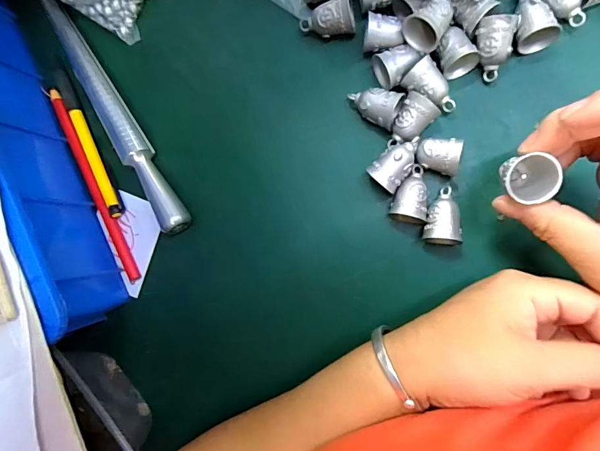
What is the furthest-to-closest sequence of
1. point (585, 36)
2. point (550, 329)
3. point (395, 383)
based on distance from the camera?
1. point (585, 36)
2. point (550, 329)
3. point (395, 383)

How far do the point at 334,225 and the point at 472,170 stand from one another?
102mm

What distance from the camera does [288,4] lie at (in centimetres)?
28.6

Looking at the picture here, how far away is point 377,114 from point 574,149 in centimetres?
11.4

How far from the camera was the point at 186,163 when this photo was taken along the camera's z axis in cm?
30.4

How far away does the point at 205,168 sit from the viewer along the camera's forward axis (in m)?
0.304

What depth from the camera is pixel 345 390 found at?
0.690 feet

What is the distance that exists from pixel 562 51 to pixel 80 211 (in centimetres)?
34.7

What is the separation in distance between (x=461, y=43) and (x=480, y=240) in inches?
5.03

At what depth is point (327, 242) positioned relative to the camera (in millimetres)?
292

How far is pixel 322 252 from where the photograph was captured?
294mm

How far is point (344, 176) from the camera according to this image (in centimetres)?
28.5

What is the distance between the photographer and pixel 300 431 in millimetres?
215

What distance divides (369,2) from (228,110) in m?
0.124

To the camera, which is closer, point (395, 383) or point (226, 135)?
point (395, 383)

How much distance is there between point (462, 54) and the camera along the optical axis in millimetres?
247

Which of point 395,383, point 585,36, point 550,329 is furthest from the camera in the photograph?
point 585,36

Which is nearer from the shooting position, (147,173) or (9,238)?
(9,238)

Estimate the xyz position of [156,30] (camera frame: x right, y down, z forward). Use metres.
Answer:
(-0.111, -0.151, 0.312)

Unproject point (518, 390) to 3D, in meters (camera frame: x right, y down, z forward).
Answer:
(0.100, 0.075, 0.175)

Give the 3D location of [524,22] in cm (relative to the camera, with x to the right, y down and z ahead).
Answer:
(14.1, -12.7, 24.5)

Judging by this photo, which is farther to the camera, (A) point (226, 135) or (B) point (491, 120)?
(A) point (226, 135)

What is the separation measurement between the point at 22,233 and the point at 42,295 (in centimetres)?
3.7
